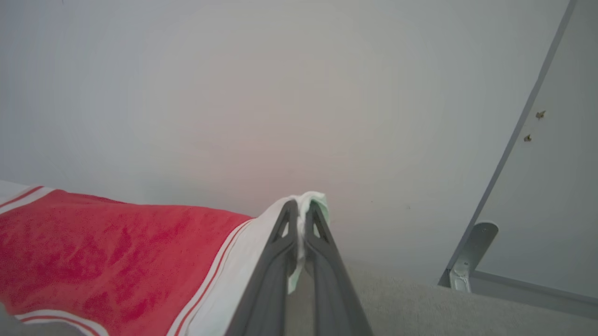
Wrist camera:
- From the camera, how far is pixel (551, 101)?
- Somewhere near 25.5cm.
